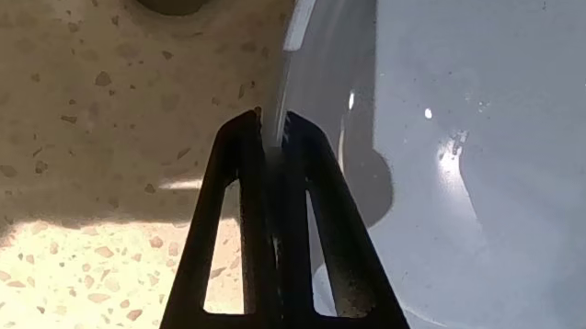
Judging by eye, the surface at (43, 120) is 13.9 centimeters from the camera.
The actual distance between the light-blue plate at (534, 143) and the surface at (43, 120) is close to 13.0 centimeters.
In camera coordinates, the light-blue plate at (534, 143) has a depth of 17.2 centimeters.
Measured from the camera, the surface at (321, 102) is 13.7 centimeters away.
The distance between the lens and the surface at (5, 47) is 13.0 centimeters.
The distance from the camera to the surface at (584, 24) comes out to 16.2 centimeters.
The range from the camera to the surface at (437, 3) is 14.0 centimeters.
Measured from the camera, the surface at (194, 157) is 15.6 centimeters away.
